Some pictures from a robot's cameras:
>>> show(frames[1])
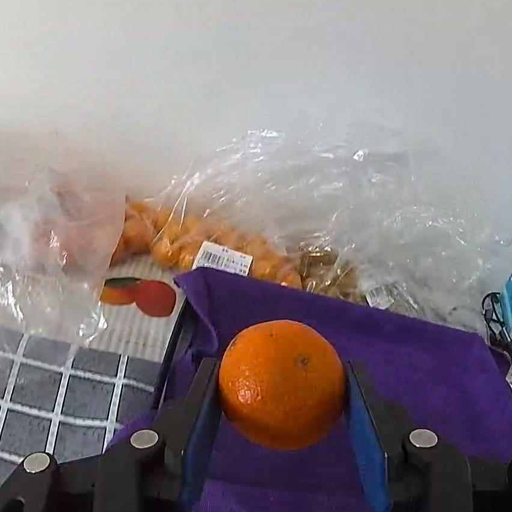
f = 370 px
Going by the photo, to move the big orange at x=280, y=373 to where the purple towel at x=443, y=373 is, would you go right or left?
Right.
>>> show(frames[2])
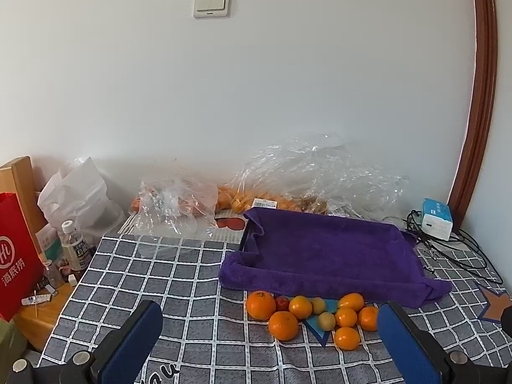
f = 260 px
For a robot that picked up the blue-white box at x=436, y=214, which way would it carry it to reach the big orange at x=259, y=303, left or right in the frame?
Left.
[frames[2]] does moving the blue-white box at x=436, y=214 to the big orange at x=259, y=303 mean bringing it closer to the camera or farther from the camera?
Closer.
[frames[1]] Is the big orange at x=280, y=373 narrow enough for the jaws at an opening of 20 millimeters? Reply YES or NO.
NO.
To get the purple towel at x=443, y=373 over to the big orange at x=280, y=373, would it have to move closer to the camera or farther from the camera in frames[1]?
Closer.
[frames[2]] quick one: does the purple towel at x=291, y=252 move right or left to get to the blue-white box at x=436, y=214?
Right.
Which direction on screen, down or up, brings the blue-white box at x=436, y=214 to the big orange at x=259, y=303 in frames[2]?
Down.
